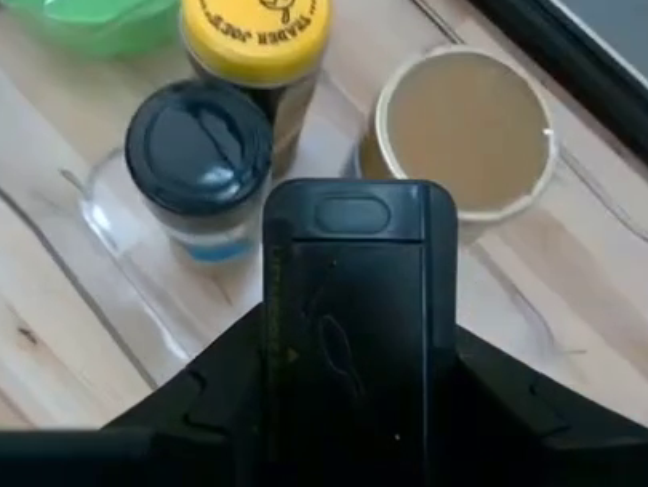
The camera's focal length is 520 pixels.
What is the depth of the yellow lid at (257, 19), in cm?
16.5
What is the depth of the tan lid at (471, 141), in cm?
15.7
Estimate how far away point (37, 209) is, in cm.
25.5
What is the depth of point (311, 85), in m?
0.193
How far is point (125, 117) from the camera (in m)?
0.270
